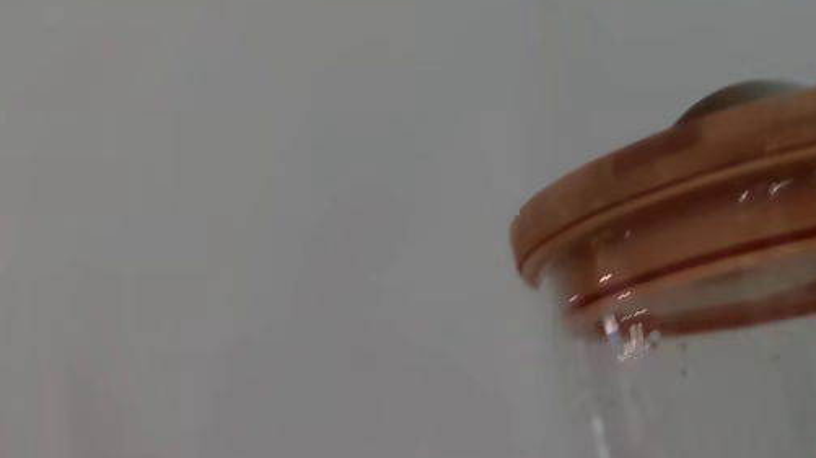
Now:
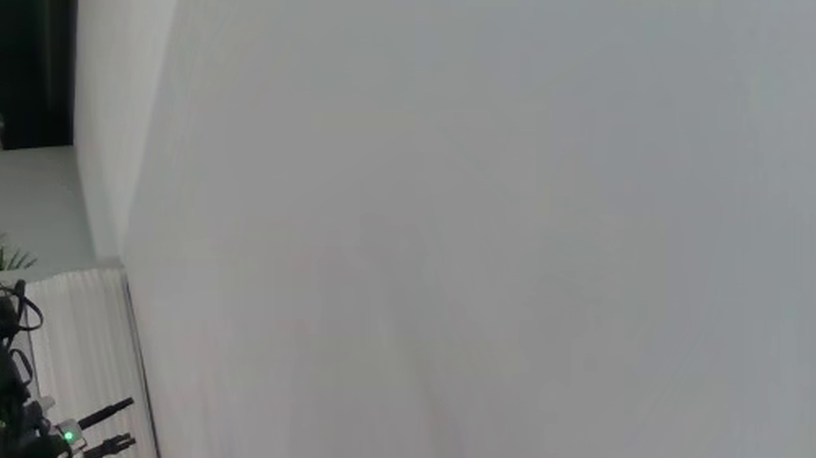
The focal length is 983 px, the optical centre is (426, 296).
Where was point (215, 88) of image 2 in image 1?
out of view
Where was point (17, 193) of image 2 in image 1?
out of view
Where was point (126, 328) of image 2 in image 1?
out of view
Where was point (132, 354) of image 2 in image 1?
out of view
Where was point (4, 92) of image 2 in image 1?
out of view
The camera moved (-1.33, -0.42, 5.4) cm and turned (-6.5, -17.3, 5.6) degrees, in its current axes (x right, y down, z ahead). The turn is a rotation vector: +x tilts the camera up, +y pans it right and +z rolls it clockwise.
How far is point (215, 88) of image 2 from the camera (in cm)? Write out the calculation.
In image 1: out of view, so can't triangulate
Depth ≈ 190.5 cm
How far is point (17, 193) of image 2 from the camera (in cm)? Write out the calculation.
In image 1: out of view, so can't triangulate
Depth ≈ 453.9 cm
